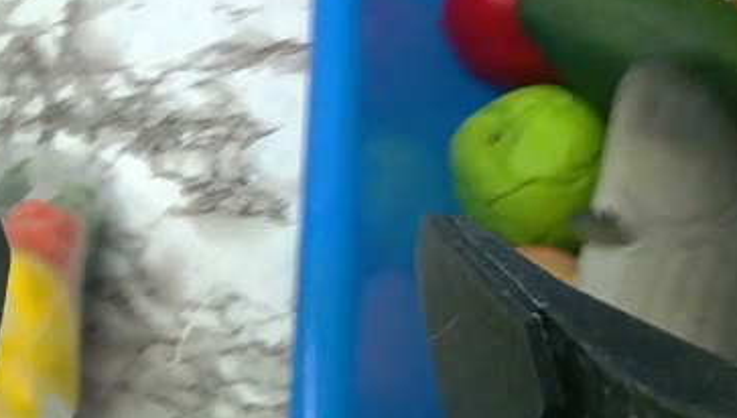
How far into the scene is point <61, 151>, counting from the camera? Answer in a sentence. In camera coordinates, point <61, 151> has a depth of 20.0in.
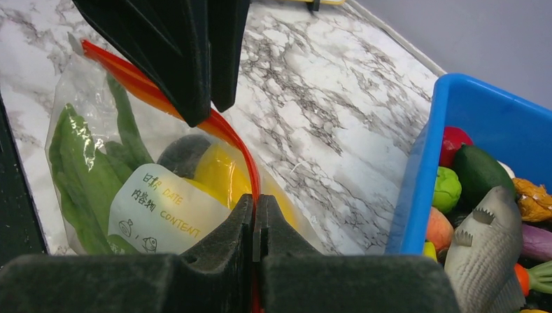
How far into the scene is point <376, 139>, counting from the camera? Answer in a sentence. In camera coordinates, point <376, 139> has a depth of 19.3in.
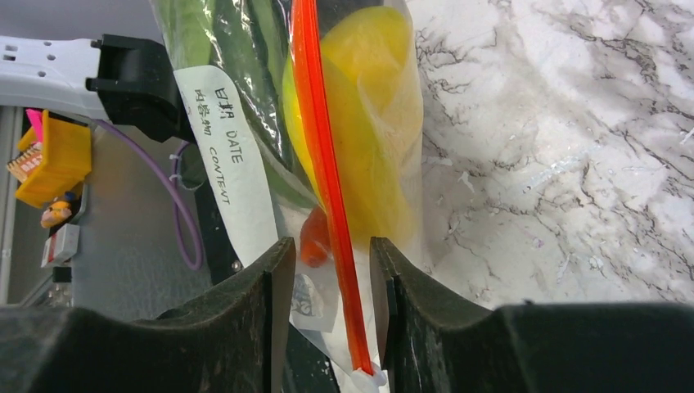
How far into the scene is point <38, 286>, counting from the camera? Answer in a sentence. In camera coordinates, point <38, 286> has a depth of 26.0in.
